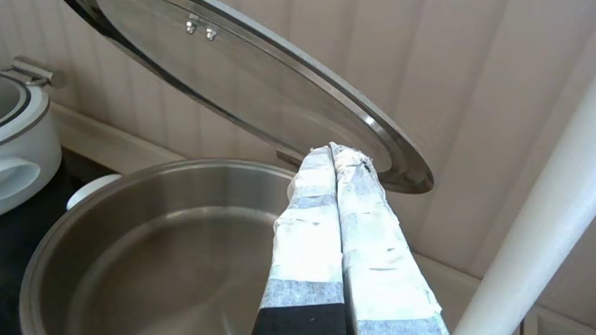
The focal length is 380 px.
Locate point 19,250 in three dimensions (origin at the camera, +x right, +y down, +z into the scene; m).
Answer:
(-0.362, 0.108, 0.489)

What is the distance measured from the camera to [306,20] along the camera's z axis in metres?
0.443

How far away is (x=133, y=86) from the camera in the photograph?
648 mm

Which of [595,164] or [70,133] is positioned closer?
[595,164]

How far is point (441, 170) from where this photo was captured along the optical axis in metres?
0.441

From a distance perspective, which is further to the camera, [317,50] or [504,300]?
[317,50]

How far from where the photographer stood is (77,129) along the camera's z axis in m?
0.729

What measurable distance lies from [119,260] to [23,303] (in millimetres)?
145

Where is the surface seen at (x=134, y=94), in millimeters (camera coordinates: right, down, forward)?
(-281, -125, 655)

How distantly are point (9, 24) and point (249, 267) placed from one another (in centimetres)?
69.7

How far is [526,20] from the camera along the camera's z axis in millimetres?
337

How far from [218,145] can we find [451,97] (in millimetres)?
361

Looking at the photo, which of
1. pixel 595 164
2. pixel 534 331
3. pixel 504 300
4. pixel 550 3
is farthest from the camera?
pixel 534 331

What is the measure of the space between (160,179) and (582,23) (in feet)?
1.523

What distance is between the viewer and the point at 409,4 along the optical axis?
14.97 inches

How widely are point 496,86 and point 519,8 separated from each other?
0.072 metres

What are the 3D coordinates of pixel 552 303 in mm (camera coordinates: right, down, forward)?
(311, 166, 451)

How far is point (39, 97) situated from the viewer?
58.4 cm

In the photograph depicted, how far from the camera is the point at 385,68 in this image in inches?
16.60

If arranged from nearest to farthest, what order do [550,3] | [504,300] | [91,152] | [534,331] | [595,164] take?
[595,164] < [504,300] < [550,3] < [534,331] < [91,152]

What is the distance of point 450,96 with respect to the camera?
39.9 centimetres

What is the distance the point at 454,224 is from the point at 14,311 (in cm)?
52.0
